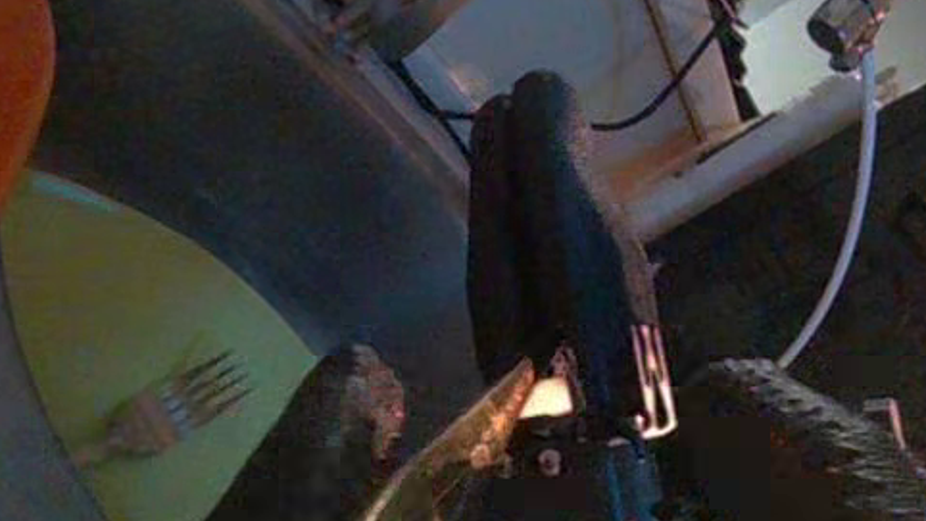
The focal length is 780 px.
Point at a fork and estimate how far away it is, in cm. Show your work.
Pixel: (166, 412)
Opposite edges: (143, 389), (177, 442)
Apparent size = √((177 − 143)² + (442 − 389)²) = 63 px
Physical size ≈ 2.8 cm
Depth = focal length × physical size ÷ apparent size = 780 × 2.8 ÷ 63 = 34.7 cm
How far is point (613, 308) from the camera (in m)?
0.159
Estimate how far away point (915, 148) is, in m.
0.594
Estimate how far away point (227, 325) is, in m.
0.384
